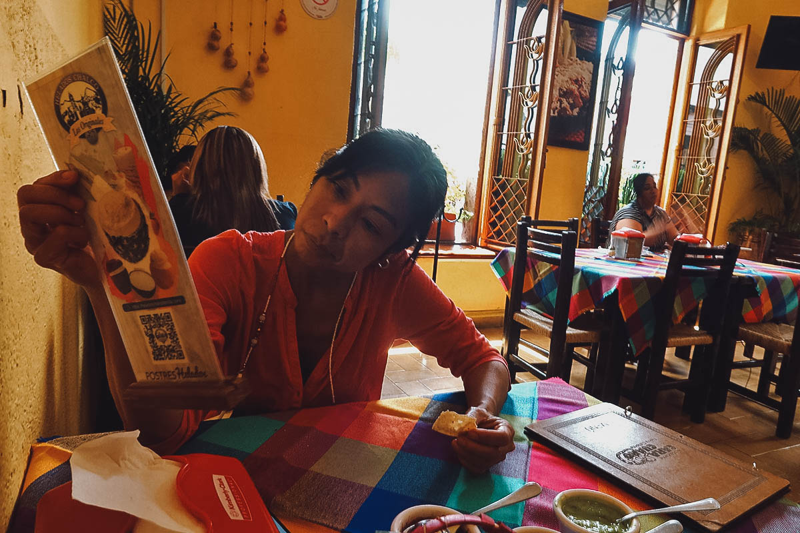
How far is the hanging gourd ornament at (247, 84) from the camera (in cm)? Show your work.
Edge pixels: (248, 70), (248, 102)
Physical size across the view ≈ 23.6 cm
Size in pixels = 102 − 70 = 32 px
Focal length ≈ 510 px
Distance from the camera = focal length × physical size / size in pixels = 510 × 23.6 / 32 = 376.1 cm
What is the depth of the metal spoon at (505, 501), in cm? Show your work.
Edge pixels: (472, 514), (540, 485)
Physical size across the view ≈ 9.5 cm
Size in pixels = √((540 − 472)² + (514 − 485)²) = 74 px
Distance from the camera = focal length × physical size / size in pixels = 510 × 9.5 / 74 = 65.5 cm
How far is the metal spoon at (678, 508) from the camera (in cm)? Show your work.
Edge pixels: (616, 519), (720, 506)
Physical size across the view ≈ 13.4 cm
Size in pixels = √((720 − 616)² + (519 − 506)²) = 105 px
Distance from the camera = focal length × physical size / size in pixels = 510 × 13.4 / 105 = 65.1 cm
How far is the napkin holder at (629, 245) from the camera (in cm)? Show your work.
Edge pixels: (610, 242), (644, 242)
Physical size across the view ≈ 21.7 cm
Size in pixels = 644 − 610 = 34 px
Distance from the camera = focal length × physical size / size in pixels = 510 × 21.7 / 34 = 325.5 cm
